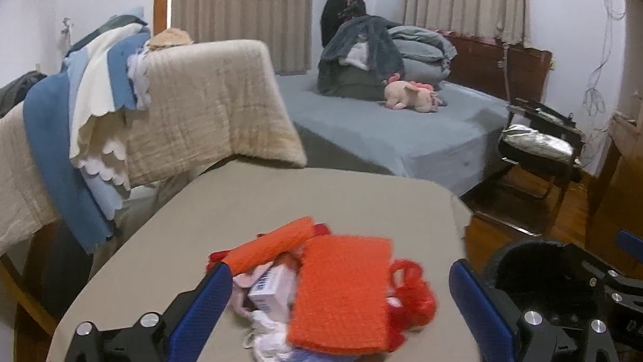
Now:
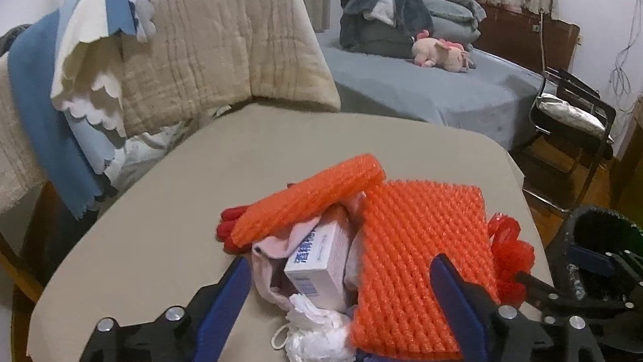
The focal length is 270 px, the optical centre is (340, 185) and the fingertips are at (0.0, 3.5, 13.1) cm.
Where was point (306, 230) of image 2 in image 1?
[263, 270]
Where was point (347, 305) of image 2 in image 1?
[291, 319]
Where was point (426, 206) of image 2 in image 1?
[344, 254]
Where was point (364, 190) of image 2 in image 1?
[304, 243]
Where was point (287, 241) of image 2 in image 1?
[252, 276]
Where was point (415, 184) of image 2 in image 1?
[339, 238]
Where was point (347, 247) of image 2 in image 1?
[293, 280]
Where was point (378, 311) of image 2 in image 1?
[303, 320]
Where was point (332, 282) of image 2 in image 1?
[278, 303]
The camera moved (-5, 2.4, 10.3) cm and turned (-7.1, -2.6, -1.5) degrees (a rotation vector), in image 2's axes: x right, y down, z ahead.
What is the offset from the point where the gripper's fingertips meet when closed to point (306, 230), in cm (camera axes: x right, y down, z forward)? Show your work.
In image 1: (263, 270)
Lens distortion: too large to triangulate
Estimated depth ≈ 19.4 cm
Right of the camera = (x - centre x) * depth / focal length = (306 - 340) * 19.4 / 270 = -2.4 cm
Down from the camera = (y - centre y) * depth / focal length = (230 - 185) * 19.4 / 270 = 3.2 cm
From the fingertips = (right, down, depth) - fingertips = (-2.4, 3.2, 19.4) - (0.0, 3.5, 13.1) = (-2.4, -0.3, 6.3) cm
Would closing now pinch that exact spot? no
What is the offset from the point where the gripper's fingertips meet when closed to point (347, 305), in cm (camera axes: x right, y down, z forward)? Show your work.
In image 1: (291, 319)
Lens distortion: too large to triangulate
Estimated depth ≈ 18.5 cm
Right of the camera ≈ 0.5 cm
Down from the camera ≈ 8.9 cm
From the fingertips = (right, down, depth) - fingertips = (0.5, 8.9, 18.5) - (0.0, 3.5, 13.1) = (0.5, 5.4, 5.4) cm
Would closing now pinch that exact spot? no
